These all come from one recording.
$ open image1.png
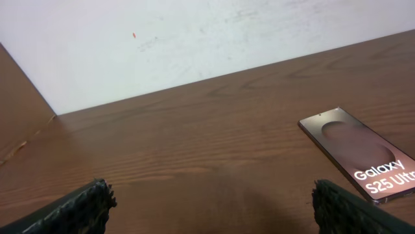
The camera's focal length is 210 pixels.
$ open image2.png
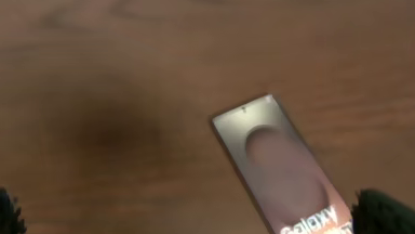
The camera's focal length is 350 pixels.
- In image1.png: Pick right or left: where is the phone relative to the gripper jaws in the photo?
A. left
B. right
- B
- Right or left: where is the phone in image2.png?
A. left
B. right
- B
